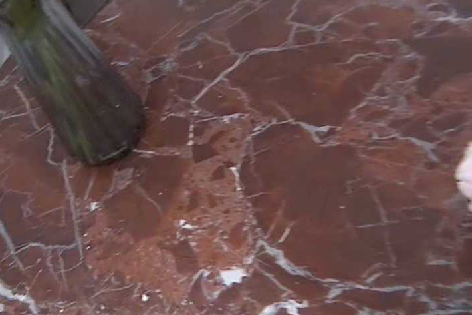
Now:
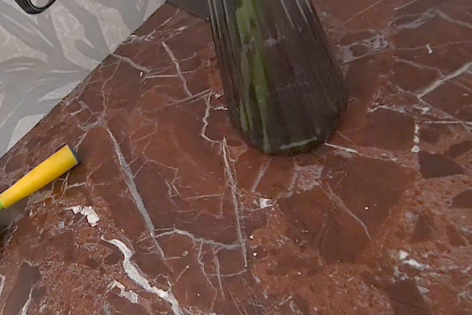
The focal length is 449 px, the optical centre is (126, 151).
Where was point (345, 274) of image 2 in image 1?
[147, 246]
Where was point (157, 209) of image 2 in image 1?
[16, 230]
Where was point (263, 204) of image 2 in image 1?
[93, 207]
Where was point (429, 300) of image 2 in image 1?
[196, 250]
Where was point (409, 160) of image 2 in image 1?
[186, 151]
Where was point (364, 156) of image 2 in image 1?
[159, 155]
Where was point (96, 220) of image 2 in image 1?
out of view
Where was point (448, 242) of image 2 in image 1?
[208, 206]
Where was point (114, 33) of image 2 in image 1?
out of view
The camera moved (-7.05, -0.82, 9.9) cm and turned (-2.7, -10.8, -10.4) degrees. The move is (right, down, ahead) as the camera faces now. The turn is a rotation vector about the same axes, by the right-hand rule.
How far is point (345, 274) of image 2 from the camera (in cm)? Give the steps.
Same point in image 1: (147, 246)
Lens distortion: small, but non-square pixels can throw off triangulation
Estimated depth ≈ 31.7 cm
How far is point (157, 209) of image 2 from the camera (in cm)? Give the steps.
Same point in image 1: (16, 230)
Lens distortion: small, but non-square pixels can throw off triangulation
Estimated depth ≈ 43.8 cm
